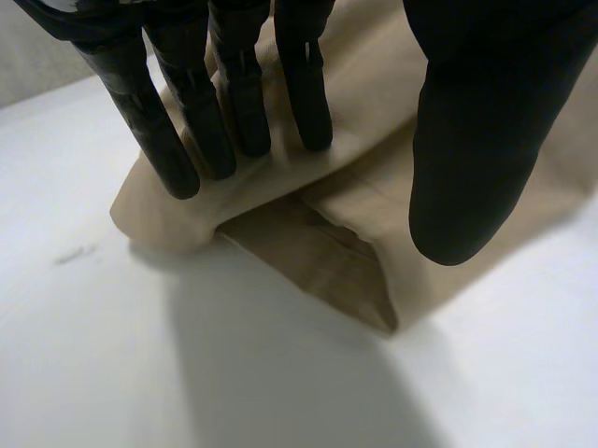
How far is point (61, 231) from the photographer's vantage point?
1.363 feet

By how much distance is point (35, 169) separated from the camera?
0.500m

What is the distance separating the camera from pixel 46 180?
1.574ft

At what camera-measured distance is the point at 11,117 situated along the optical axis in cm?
61.8

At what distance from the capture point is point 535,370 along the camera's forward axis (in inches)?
10.55

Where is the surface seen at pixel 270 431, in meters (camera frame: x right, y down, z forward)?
(-0.021, 0.149, 0.266)

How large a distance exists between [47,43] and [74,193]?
0.354 meters

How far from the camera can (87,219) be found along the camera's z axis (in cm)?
42.1

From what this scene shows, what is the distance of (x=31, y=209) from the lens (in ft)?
1.456

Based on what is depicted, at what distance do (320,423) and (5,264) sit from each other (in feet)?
1.211

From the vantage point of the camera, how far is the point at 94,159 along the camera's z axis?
0.499m

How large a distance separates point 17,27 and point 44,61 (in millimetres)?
55

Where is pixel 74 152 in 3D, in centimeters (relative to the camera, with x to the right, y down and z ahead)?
(-32.0, -10.6, 51.6)

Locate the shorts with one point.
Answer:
[346, 243]
